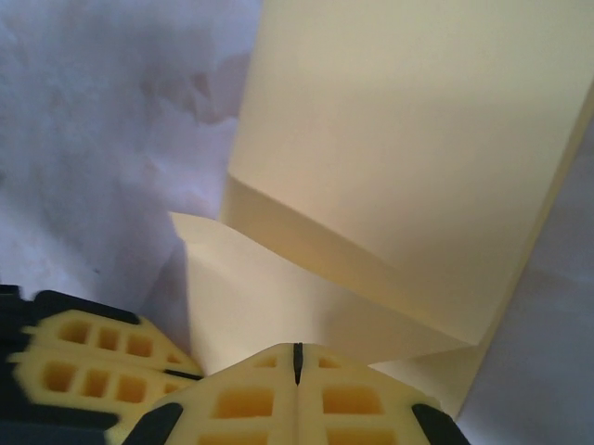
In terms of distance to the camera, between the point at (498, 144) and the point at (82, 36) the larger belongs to the point at (82, 36).
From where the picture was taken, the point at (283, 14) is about 5 in away.
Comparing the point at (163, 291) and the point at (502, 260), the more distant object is the point at (163, 291).
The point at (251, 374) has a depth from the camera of 3 in.
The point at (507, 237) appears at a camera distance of 3 in.
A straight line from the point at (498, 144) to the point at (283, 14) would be 3 in long.
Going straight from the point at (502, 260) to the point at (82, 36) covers 9 in.
